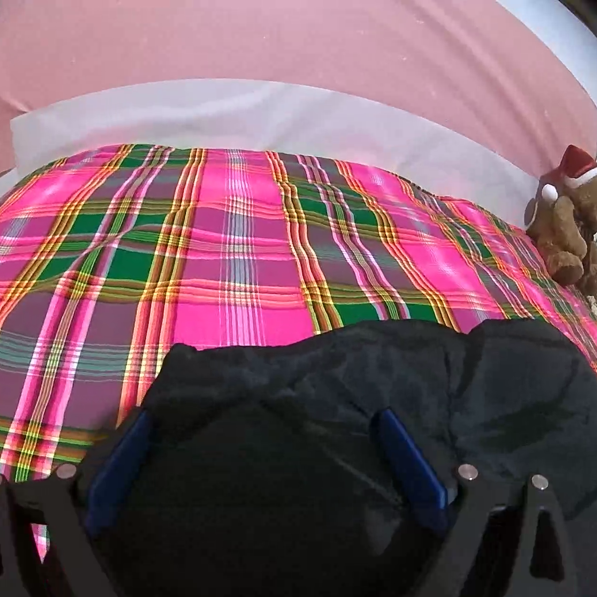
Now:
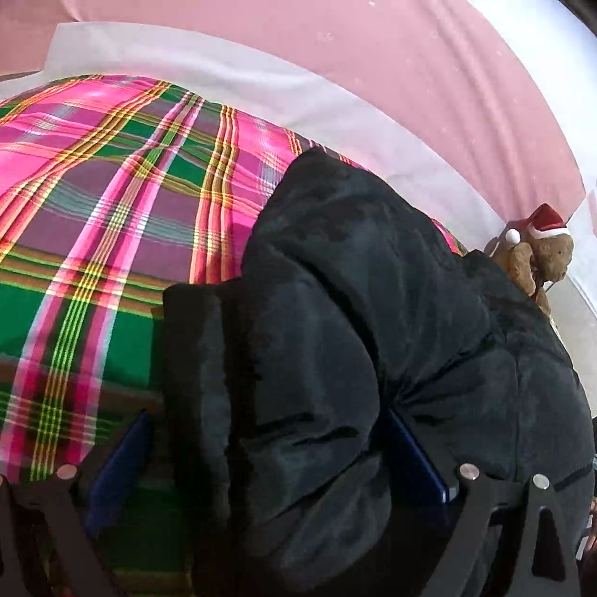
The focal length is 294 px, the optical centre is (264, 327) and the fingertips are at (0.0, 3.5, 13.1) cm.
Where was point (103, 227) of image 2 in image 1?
[40, 376]
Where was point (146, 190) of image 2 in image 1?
[82, 313]
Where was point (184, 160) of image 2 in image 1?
[127, 251]
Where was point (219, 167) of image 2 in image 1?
[170, 244]
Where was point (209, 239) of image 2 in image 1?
[143, 360]
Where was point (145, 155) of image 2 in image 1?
[80, 265]
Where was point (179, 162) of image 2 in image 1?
[121, 257]
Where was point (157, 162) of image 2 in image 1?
[94, 269]
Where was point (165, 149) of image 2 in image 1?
[104, 246]
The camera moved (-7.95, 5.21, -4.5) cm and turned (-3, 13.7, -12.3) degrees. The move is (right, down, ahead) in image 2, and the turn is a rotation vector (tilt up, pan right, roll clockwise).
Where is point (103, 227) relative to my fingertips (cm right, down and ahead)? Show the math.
In image 1: (40, 376)
Lens distortion: too large to triangulate
Depth ≈ 15.3 cm
Right of the camera ≈ -9.9 cm
Down from the camera ≈ -6.1 cm
Offset = (right, down, depth) − fingertips = (-9.9, -6.1, 15.3) − (0.0, 3.5, 13.1) = (-9.9, -9.6, 2.2) cm
Is that point where the fingertips would close? no
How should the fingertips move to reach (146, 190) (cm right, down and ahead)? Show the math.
In image 1: (82, 313)
Lens distortion: too large to triangulate
Depth ≈ 19.5 cm
Right of the camera ≈ -9.0 cm
Down from the camera ≈ -10.5 cm
Offset = (right, down, depth) − fingertips = (-9.0, -10.5, 19.5) − (0.0, 3.5, 13.1) = (-9.0, -14.0, 6.4) cm
Is that point where the fingertips would close? no
